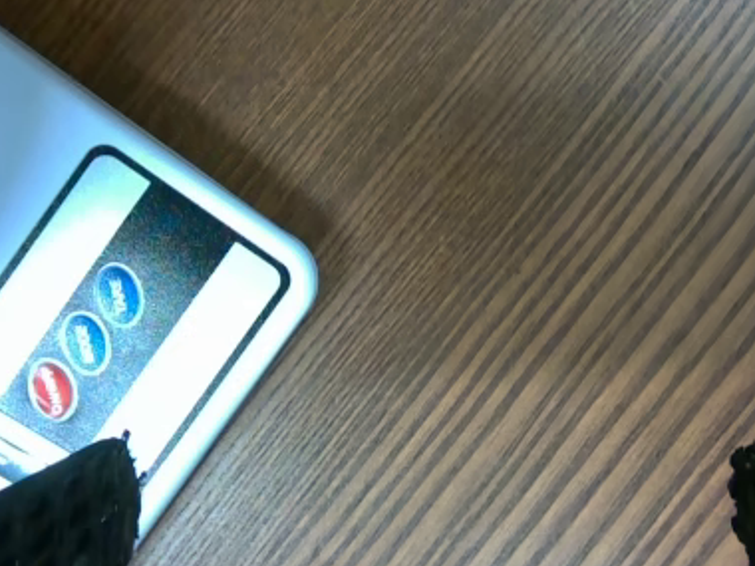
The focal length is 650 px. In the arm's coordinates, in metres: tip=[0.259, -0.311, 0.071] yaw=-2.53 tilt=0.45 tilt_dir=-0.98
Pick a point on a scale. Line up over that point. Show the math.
Scale: pixel (34, 322)
Going straight down, the gripper lands at: (447, 373)
Gap right in the picture ≈ -0.098 m
Gap up in the picture ≈ 0.016 m
Picture right, in the arm's axes = (cos(yaw), sin(yaw)) = (cos(-2.53), sin(-2.53)) = (-0.819, -0.574)
Picture up, in the arm's axes = (-sin(yaw), cos(yaw)) = (0.574, -0.819)
Move = gap right · picture right + gap up · picture up = -0.098 · (-0.819, -0.574) + 0.016 · (0.574, -0.819) = (0.089, 0.043) m
Target = tip + move = (0.259, -0.311) + (0.089, 0.043) = (0.348, -0.268) m
Distance to move = √(0.089² + 0.043²) = 0.099 m
Lined up to begin with (within 0.02 m)? 0.099 ≥ 0.02, so no
